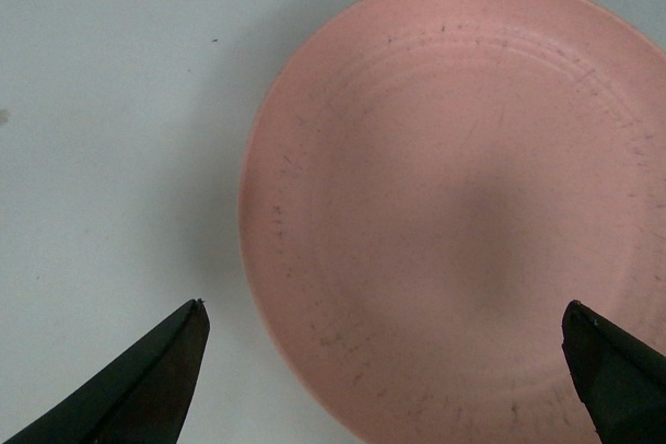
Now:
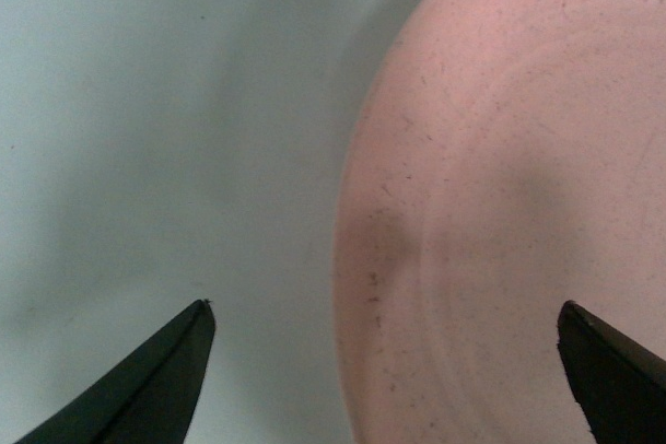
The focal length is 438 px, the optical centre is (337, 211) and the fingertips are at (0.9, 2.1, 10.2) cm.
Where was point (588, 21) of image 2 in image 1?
[428, 57]
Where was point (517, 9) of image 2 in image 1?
[374, 53]
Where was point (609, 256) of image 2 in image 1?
[442, 201]
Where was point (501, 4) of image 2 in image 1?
[362, 51]
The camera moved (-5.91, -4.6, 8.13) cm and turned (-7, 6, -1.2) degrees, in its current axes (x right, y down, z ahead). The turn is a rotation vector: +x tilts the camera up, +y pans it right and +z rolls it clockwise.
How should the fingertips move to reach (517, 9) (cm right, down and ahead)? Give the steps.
Same point in image 1: (374, 53)
Lens distortion: small
Corrected for the turn = (374, 53) rotated by (7, -6, 1.2) degrees = (333, -9)
Disparity in x = 333 - 517 = -184 px
Pixels from centre = 333 - 337 = -4 px
Depth = (focal length * move right - pixels from centre * move ahead) / disparity = (438 * (-5.91) - (-4) * 8.13) / (-184) = (-2588.58 - (-32.52)) / (-184) = -2556.06 / (-184) = 13.9 cm
Right of the camera = (x - centre x) * depth / focal length = (517 - 337) * 13.9 / 438 = 5.7 cm
Down from the camera = (y - centre y) * depth / focal length = (9 - 211) * 13.9 / 438 = -6.4 cm
Offset = (right, down, depth) - fingertips = (5.7, -6.4, 13.9) - (0.9, 2.1, 10.2) = (4.8, -8.5, 3.7) cm
Would the fingertips close on that exact spot? no
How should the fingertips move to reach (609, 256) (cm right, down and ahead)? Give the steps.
Same point in image 1: (442, 201)
Lens distortion: small
Corrected for the turn = (442, 201) rotated by (7, -6, 1.2) degrees = (396, 149)
Disparity in x = 396 - 609 = -213 px
Pixels from centre = 396 - 337 = 59 px
Depth = (focal length * move right - pixels from centre * move ahead) / disparity = (438 * (-5.91) - 59 * 8.13) / (-213) = (-2588.58 - 479.67) / (-213) = -3068.25 / (-213) = 14.4 cm
Right of the camera ~ 9.1 cm
Down from the camera ~ 1.5 cm
Offset = (right, down, depth) - fingertips = (9.1, 1.5, 14.4) - (0.9, 2.1, 10.2) = (8.2, -0.6, 4.2) cm
Would the fingertips close on that exact spot? no
